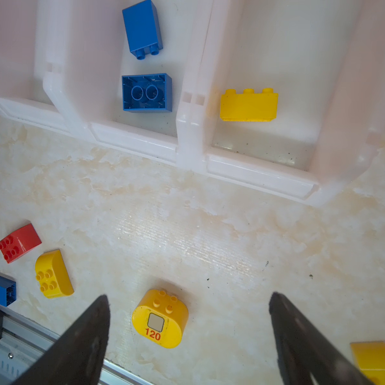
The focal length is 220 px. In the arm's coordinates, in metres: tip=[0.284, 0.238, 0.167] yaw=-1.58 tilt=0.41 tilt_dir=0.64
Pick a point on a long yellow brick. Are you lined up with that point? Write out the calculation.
Long yellow brick: pixel (248, 105)
Spot straight below the gripper: (222, 211)
Offset right in the picture: about 0.024 m
Offset up in the picture: about 0.099 m
Picture right, in the arm's axes = (cos(yaw), sin(yaw)) = (cos(-1.58), sin(-1.58)) = (-0.009, -1.000)
Picture up, in the arm's axes = (-sin(yaw), cos(yaw)) = (1.000, -0.009)
Move = offset right * picture right + offset up * picture up = 0.024 * (-0.009, -1.000) + 0.099 * (1.000, -0.009) = (0.099, -0.025) m
New position = tip + move = (0.284, 0.238) + (0.099, -0.025) = (0.383, 0.213) m
Distance to move = sqrt(0.099^2 + (-0.025)^2) = 0.102 m
Lined up (within 0.02 m)? 0.102 >= 0.02, so no
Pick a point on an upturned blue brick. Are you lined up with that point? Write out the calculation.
Upturned blue brick: pixel (147, 92)
Spot straight below the gripper: (222, 211)
Offset right in the picture: about -0.074 m
Offset up in the picture: about 0.118 m
Picture right, in the arm's axes = (cos(yaw), sin(yaw)) = (cos(-1.58), sin(-1.58)) = (-0.009, -1.000)
Picture up, in the arm's axes = (-sin(yaw), cos(yaw)) = (1.000, -0.009)
Move = offset right * picture right + offset up * picture up = -0.074 * (-0.009, -1.000) + 0.118 * (1.000, -0.009) = (0.119, 0.073) m
New position = tip + move = (0.284, 0.238) + (0.119, 0.073) = (0.403, 0.311) m
Distance to move = sqrt(0.119^2 + 0.073^2) = 0.140 m
Lined up (within 0.02 m)? 0.140 >= 0.02, so no
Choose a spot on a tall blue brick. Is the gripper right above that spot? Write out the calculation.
Tall blue brick: pixel (142, 30)
Spot straight below the gripper: (222, 211)
Offset right in the picture: about -0.080 m
Offset up in the picture: about 0.175 m
Picture right, in the arm's axes = (cos(yaw), sin(yaw)) = (cos(-1.58), sin(-1.58)) = (-0.009, -1.000)
Picture up, in the arm's axes = (-sin(yaw), cos(yaw)) = (1.000, -0.009)
Move = offset right * picture right + offset up * picture up = -0.080 * (-0.009, -1.000) + 0.175 * (1.000, -0.009) = (0.176, 0.078) m
New position = tip + move = (0.284, 0.238) + (0.176, 0.078) = (0.460, 0.316) m
Distance to move = sqrt(0.176^2 + 0.078^2) = 0.193 m
Lined up (within 0.02 m)? 0.193 >= 0.02, so no
